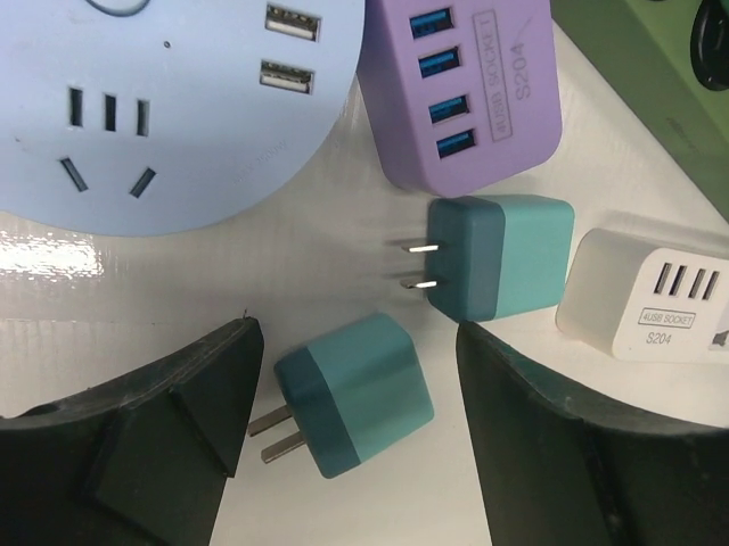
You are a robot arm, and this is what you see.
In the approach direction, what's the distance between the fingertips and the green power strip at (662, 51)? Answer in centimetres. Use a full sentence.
Moving straight along its axis, the tool tip reaches the level of the green power strip at (662, 51) after 6.7 cm.
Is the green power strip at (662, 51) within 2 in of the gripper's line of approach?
No
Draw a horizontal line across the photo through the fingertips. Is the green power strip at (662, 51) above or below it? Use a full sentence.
In the photo, the green power strip at (662, 51) is above the fingertips.
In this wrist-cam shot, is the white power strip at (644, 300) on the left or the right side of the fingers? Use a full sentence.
The white power strip at (644, 300) lies to the gripper's right.
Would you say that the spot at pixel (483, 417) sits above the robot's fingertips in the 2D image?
No.
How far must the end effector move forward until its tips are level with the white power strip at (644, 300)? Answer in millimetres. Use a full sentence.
The remaining forward travel before the fingers are even with the white power strip at (644, 300) is 21 mm.
